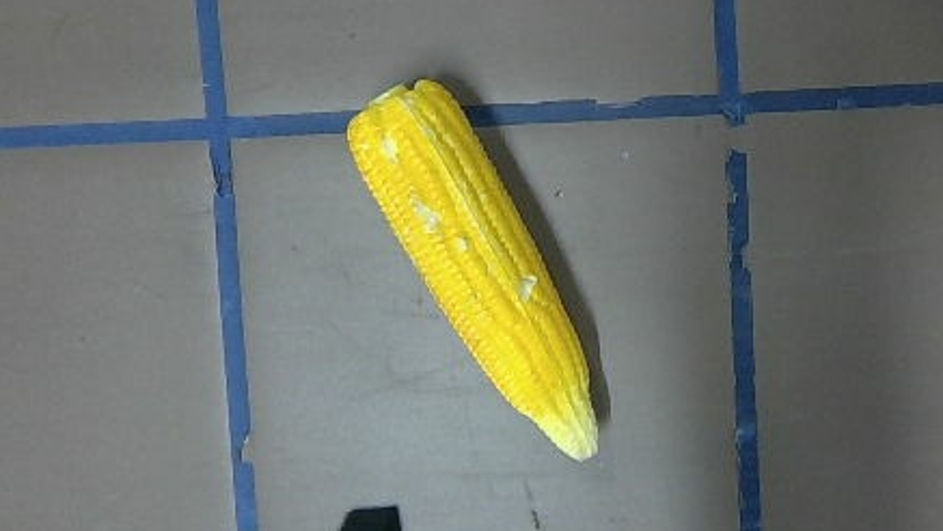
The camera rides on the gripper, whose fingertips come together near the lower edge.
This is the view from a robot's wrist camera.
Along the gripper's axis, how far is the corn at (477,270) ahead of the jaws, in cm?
Estimated 26.3 cm.
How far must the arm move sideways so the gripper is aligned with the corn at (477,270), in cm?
Roughly 7.6 cm to the left for the corn at (477,270).
